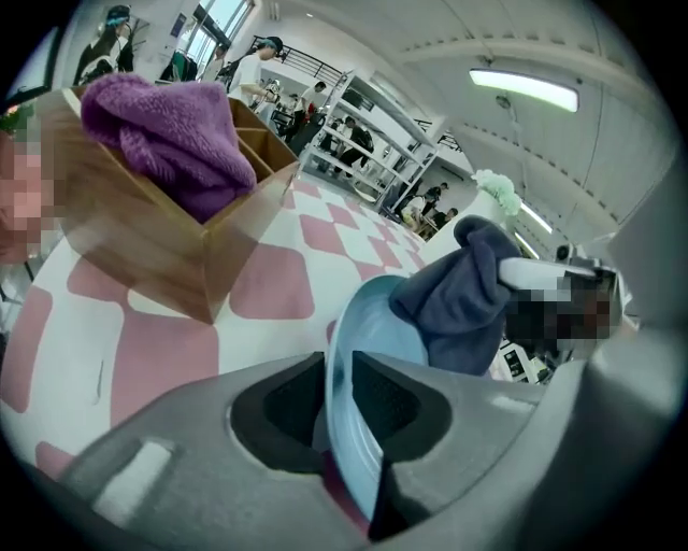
In this image, the depth of the spot at column 230, row 200 is roughly 2.7 inches.
In this image, the depth of the cloth at pixel column 457, row 295 is roughly 5.3 inches.
In this image, the depth of the spot at column 335, row 246 is roughly 8.9 inches.
In this image, the depth of the spot at column 468, row 355 is roughly 5.0 inches.
In this image, the depth of the spot at column 400, row 345 is roughly 5.7 inches.
